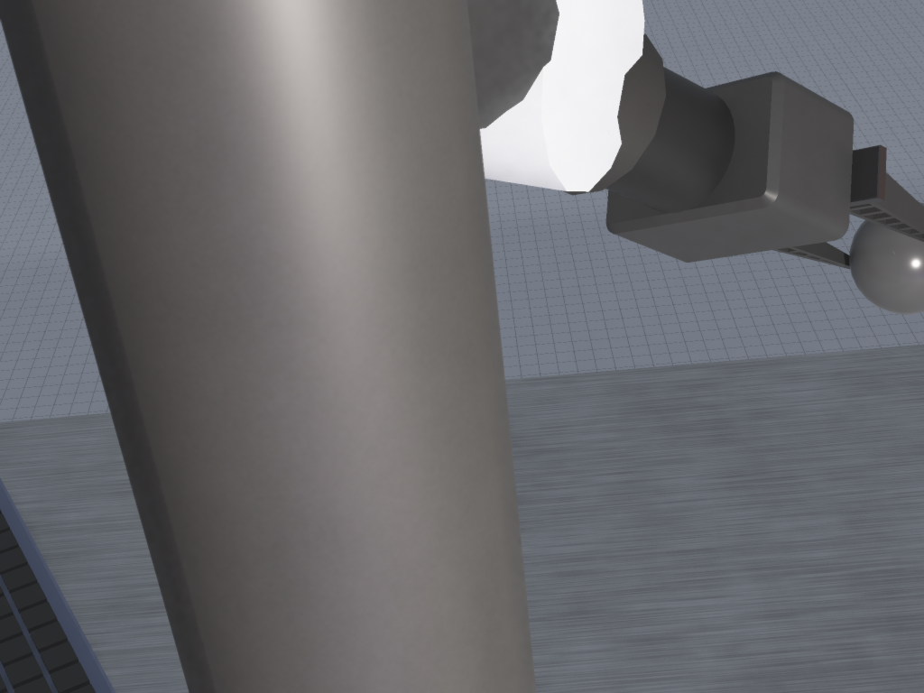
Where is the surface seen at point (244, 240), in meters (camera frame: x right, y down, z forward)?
(-0.031, -0.015, 0.223)

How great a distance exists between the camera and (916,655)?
2.572 ft

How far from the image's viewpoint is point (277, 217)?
22.1 centimetres

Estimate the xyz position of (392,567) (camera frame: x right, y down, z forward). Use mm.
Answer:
(-12, 38, 263)

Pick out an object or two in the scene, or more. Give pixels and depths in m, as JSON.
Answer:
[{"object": "ball", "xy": [888, 268], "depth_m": 0.754}]

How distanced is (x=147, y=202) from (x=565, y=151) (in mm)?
330

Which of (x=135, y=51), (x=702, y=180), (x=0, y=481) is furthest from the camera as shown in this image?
(x=0, y=481)

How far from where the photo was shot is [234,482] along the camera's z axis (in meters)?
0.249

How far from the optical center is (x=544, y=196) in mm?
2664

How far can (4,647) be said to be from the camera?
815 mm

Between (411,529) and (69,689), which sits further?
(69,689)

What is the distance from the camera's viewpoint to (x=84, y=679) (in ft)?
2.592

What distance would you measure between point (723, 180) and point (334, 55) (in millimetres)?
445

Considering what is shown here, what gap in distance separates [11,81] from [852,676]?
290.1cm

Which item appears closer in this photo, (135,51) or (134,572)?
(135,51)

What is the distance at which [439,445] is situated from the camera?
0.842 ft

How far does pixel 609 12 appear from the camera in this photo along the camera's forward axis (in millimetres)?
550

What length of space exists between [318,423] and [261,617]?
0.145 feet
